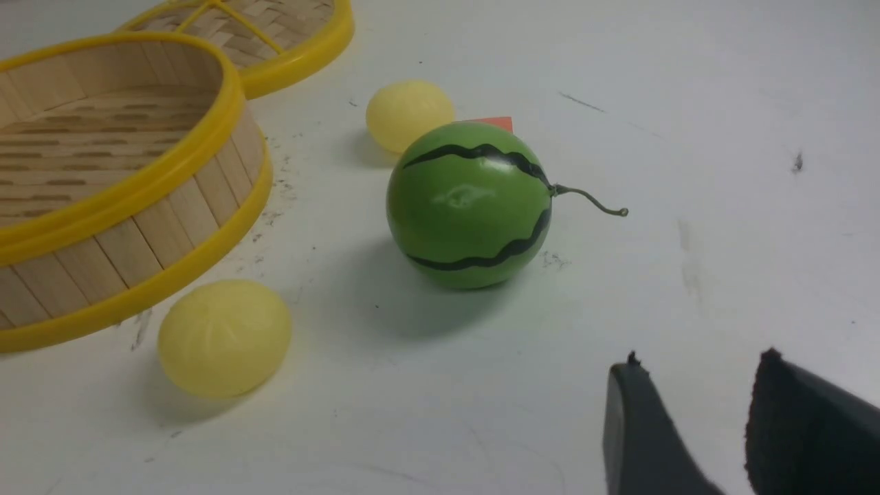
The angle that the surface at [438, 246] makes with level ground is 82 deg.
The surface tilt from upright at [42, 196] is 89 deg.
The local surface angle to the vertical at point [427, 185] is 51 deg.
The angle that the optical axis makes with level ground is 42 deg.
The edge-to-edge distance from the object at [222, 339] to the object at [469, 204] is 6 cm.
